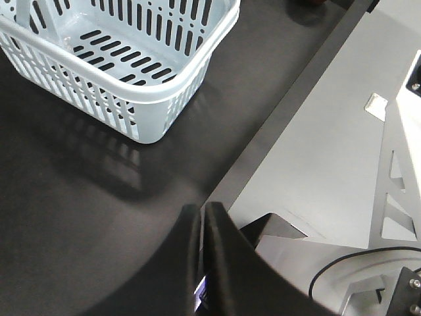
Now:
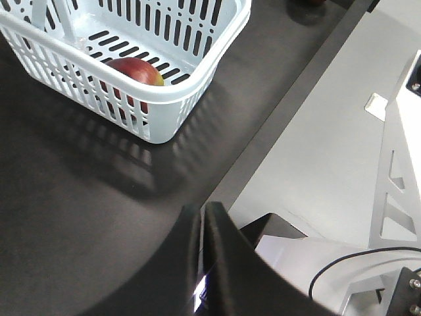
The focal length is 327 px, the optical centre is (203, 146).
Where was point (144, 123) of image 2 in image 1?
[132, 123]
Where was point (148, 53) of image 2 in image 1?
[139, 53]
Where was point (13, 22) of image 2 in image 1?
[1, 22]
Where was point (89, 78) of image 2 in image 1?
[76, 78]
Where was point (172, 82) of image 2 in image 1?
[162, 82]
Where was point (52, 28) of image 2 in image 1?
[44, 27]
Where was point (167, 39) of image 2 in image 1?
[159, 39]
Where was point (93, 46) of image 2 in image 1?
[85, 45]
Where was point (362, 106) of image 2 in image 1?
[362, 106]
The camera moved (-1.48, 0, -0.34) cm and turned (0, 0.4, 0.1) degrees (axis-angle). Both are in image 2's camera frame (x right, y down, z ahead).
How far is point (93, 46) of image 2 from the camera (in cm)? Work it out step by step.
Same point in image 1: (85, 45)
Lens distortion: small
With the camera's turn undone = (85, 45) rotated by (0, -0.4, -0.1) degrees = (82, 45)
Parallax in x = 82 - 93 = -11 px
Pixels from centre = 82 - 203 = -121 px
Depth = (focal length * move right - pixels from centre * move ahead) / parallax = (327 * (-1.48) - (-121) * (-0.34)) / (-11) = (-483.96 - 41.14) / (-11) = -525.1 / (-11) = 47.7 cm
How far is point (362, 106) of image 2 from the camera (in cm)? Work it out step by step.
Same point in image 1: (362, 106)
Lens distortion: small
With the camera's turn undone = (362, 106) rotated by (0, -0.4, -0.1) degrees = (359, 106)
Parallax in x = 359 - 362 = -3 px, too small to triangulate
Depth by eye ≈ 148.3 cm
